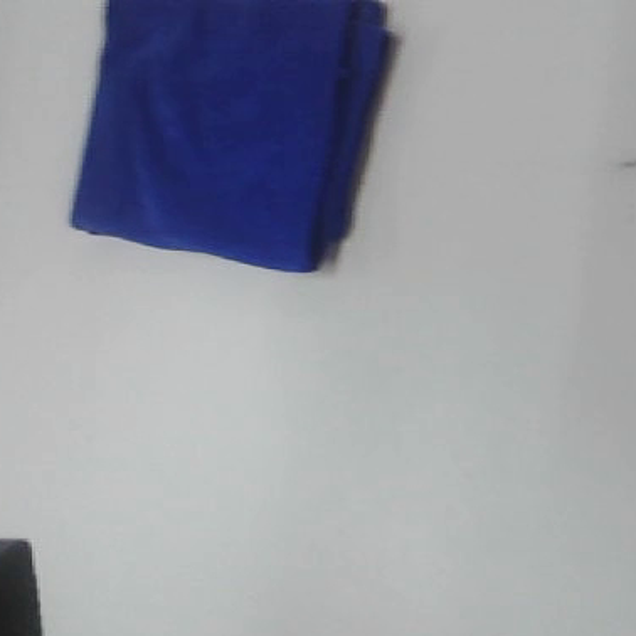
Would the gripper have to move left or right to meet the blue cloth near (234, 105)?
left
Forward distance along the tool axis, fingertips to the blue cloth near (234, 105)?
39.7 cm
